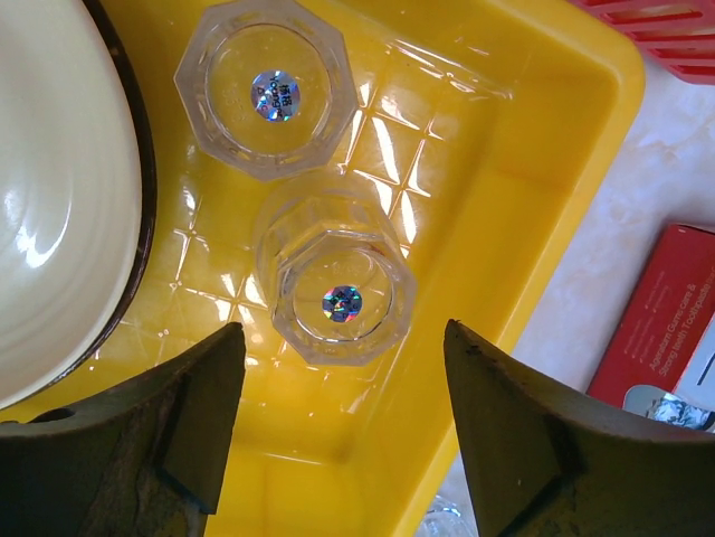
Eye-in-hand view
- Turning the photo upside down by spinning it 180 degrees, on which side would the cream plate @ (x=70, y=178) appear, left or right?
= right
- Would taping a card over the right half of the image leave the cream plate @ (x=70, y=178) mostly uncovered?
= yes
